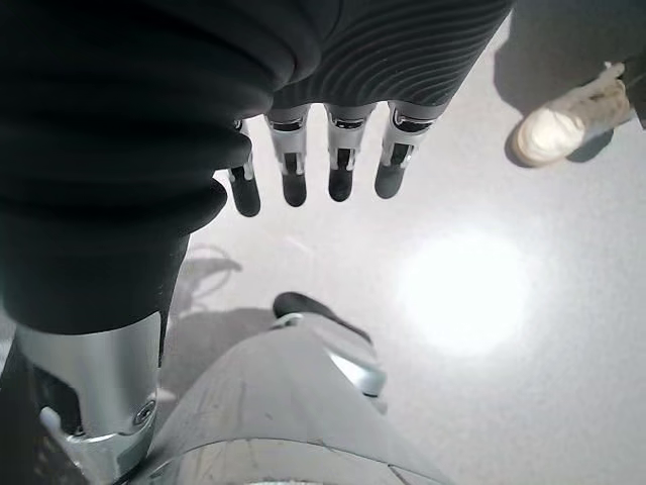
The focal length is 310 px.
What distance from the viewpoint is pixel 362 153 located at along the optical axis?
604 millimetres

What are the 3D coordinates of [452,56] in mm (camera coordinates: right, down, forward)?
(32, -45, 73)

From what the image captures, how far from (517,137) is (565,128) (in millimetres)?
68

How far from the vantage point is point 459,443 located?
52.5 cm

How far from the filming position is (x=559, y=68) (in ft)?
1.901

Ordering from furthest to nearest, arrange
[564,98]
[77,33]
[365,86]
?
[564,98] → [365,86] → [77,33]

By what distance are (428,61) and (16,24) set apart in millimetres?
75

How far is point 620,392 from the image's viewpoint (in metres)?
0.500

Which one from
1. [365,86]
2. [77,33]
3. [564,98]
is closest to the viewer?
[77,33]

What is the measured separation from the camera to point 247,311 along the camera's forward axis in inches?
23.32

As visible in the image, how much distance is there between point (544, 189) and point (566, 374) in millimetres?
318

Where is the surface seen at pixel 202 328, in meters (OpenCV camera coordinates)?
(-0.225, 0.162, 0.598)

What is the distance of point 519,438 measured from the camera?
51.4 centimetres

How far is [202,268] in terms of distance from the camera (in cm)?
61.2

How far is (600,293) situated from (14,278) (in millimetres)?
710

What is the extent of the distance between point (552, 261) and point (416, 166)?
28.8 centimetres

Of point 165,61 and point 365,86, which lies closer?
point 165,61

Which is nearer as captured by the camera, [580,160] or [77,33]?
[77,33]

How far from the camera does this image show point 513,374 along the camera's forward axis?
0.525 m

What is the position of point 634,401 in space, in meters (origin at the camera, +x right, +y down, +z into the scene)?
(0.517, 0.256, 0.496)

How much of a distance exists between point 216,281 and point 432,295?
408 mm

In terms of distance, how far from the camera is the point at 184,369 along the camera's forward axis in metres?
0.592

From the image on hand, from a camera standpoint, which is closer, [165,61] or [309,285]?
[165,61]
